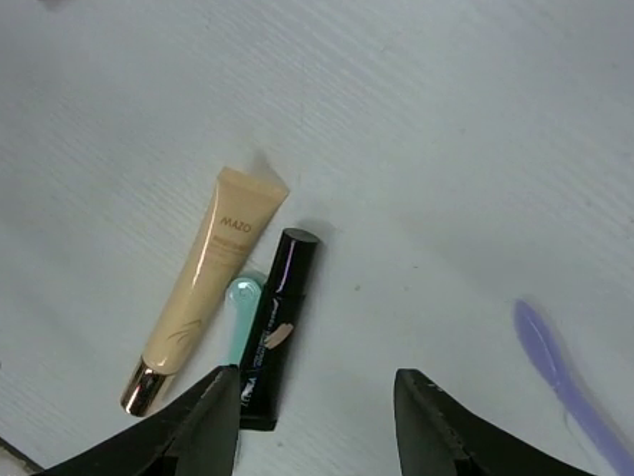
- Tell me the move, in the camera's own directions (left/right, up/down, forward/back), that brings the tube at (244, 201) to where the lip gloss at (277, 317) is.
1) right 0.013 metres, up 0.046 metres, forward 0.007 metres
2) right 0.013 metres, down 0.046 metres, forward 0.007 metres
- 2) right 0.013 metres, down 0.046 metres, forward 0.007 metres
- Does the width of the lip gloss fall short of 0.04 metres?
1) Yes
2) No
- 1) Yes
